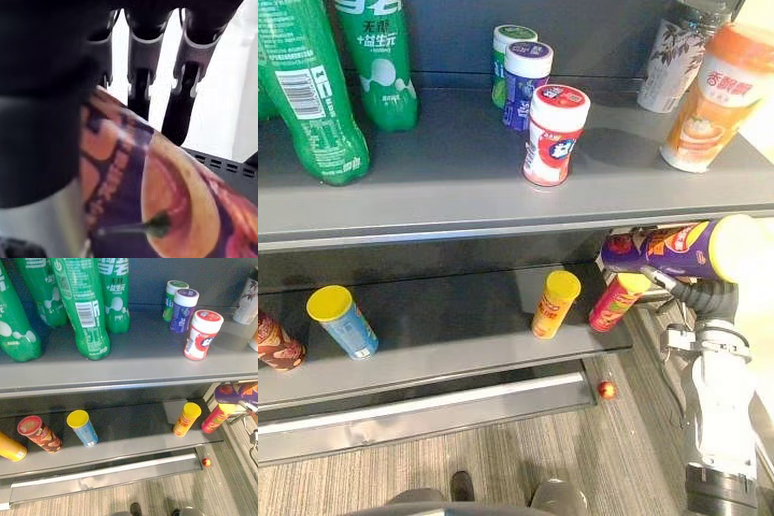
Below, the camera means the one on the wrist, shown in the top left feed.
depth reading for the purple can seen at (194,222): 95 mm
point (135,35) z distance from camera: 123 mm
distance camera to point (145,240): 85 mm
point-to-point distance point (30,225)–the purple can seen at (194,222): 59 mm
point (194,0) z distance from camera: 84 mm
point (30,225) z distance from camera: 60 mm
more distant: point (143,194) or point (8,254): point (143,194)
